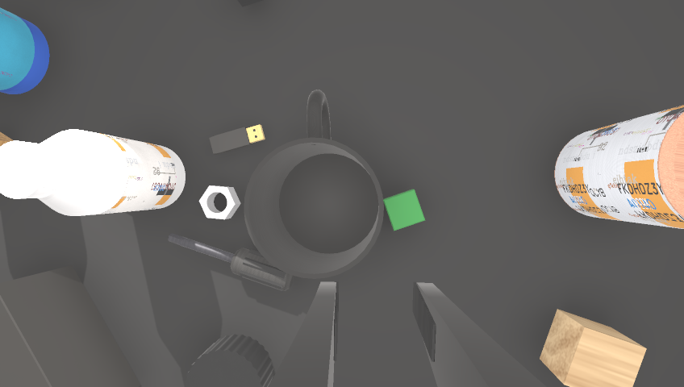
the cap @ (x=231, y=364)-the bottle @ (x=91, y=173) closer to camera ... bottle
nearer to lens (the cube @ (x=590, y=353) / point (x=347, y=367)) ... cube @ (x=590, y=353)
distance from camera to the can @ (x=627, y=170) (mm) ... 216
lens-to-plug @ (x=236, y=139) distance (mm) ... 324
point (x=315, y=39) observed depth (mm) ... 324
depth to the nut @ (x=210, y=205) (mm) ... 325
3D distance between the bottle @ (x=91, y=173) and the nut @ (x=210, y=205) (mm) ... 101
